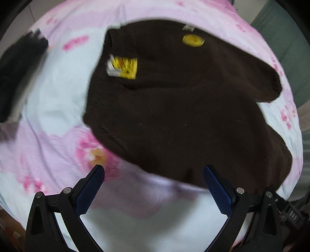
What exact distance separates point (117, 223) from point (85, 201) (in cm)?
9.8

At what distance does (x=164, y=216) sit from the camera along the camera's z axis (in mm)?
141

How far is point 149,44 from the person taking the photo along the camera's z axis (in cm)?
15.8

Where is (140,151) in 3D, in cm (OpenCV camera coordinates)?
(-1.7, 2.4, 14.9)

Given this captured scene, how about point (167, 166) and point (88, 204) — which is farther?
point (167, 166)

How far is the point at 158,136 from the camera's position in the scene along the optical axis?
153 mm

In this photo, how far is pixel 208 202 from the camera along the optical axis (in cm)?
14.9

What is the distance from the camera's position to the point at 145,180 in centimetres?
14.7

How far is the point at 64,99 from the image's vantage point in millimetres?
145

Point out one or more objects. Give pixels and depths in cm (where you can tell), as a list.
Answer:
- yellow tag (126, 67)
- pants (174, 108): 15.5 cm

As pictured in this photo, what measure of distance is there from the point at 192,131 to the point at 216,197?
0.092 meters

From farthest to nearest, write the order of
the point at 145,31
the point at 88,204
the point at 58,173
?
the point at 145,31 > the point at 58,173 > the point at 88,204

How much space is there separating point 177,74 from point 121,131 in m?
0.115

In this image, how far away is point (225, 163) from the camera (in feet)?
0.490

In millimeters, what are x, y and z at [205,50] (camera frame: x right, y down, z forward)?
(97, -153, 167)

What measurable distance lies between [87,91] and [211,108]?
0.184 m

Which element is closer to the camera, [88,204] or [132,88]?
[88,204]

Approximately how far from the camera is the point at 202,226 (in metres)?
0.139
